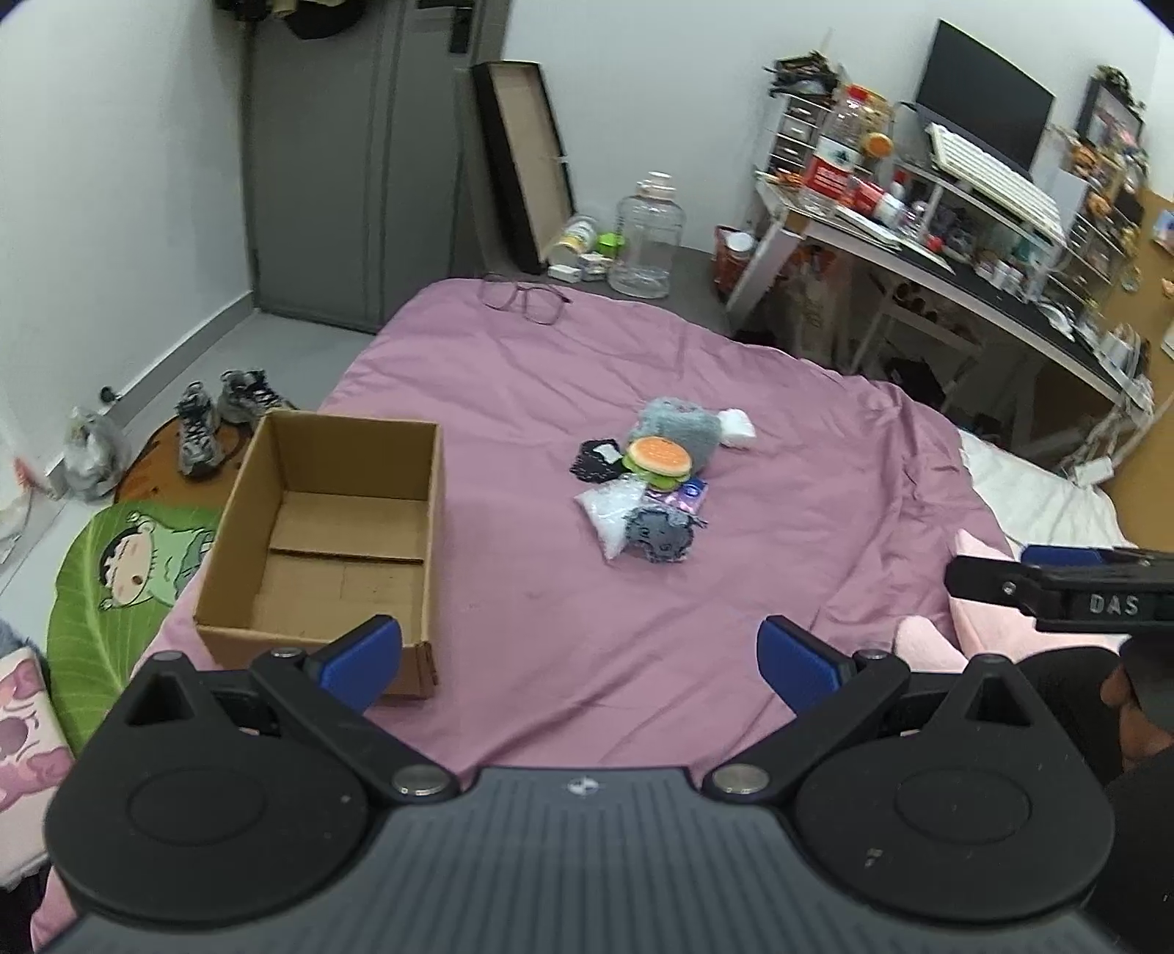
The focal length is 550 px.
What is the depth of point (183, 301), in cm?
118.5
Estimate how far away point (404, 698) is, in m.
0.36
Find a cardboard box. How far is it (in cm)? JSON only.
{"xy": [328, 538], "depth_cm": 43.5}
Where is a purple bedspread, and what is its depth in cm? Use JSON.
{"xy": [569, 657], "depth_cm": 40.6}
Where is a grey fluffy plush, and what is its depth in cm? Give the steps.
Location: (674, 419)
Edges: (640, 414), (716, 447)
Apparent size = √((716 − 640)² + (447 − 414)²) = 83 px
Physical size ≈ 8.6 cm
Distance = focal length × physical size / apparent size = 550 × 8.6 / 83 = 57.0 cm
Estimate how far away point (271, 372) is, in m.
1.32
